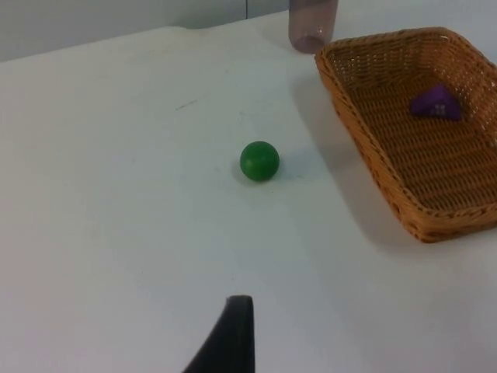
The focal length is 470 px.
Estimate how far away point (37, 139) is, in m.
0.588
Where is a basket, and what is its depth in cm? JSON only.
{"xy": [364, 147], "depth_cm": 50.0}
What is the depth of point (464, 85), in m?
0.600
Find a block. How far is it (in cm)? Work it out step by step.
Pixel: (436, 102)
Edge pixels: (435, 116), (438, 84)
Apparent size = √((438 − 435)² + (116 − 84)²) = 32 px
Physical size ≈ 4.0 cm
Distance from the camera = focal length × physical size ÷ apparent size = 470 × 4.0 ÷ 32 = 58.8 cm
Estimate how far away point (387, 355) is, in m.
0.406
